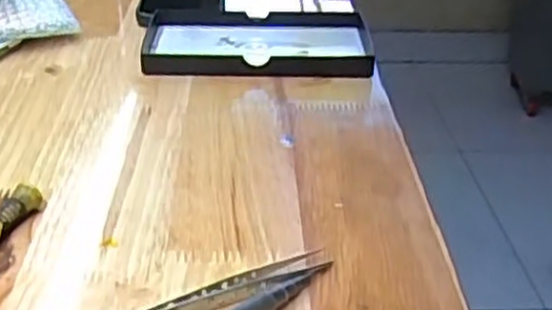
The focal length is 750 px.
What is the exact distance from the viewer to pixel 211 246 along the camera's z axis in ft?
1.266

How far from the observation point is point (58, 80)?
0.555 meters

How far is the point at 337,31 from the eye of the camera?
0.659 m

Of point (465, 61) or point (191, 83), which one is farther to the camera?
point (465, 61)

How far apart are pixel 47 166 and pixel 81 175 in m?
0.028

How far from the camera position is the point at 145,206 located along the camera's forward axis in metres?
0.410

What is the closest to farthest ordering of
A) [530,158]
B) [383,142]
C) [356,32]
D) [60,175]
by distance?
[60,175] → [383,142] → [356,32] → [530,158]

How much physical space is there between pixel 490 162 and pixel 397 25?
677 mm

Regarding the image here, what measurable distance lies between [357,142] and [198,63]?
0.491 ft

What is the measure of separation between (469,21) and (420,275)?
2416mm

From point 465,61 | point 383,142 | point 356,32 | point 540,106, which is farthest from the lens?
point 465,61

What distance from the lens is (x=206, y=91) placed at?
561mm

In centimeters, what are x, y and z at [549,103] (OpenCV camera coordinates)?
(81.3, -15.4, 228.0)

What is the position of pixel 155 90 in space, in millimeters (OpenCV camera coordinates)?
(-87, -47, 541)

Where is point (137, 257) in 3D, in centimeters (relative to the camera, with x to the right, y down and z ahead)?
(-7.0, 5.1, 37.6)

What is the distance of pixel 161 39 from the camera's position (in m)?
0.645

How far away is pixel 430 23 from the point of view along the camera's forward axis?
101.30 inches

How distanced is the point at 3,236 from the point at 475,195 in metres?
1.659

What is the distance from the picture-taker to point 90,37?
0.634 meters

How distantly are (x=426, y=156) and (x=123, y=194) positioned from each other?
1667mm

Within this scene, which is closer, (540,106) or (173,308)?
(173,308)

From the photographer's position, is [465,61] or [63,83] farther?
[465,61]

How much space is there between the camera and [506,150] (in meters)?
2.121
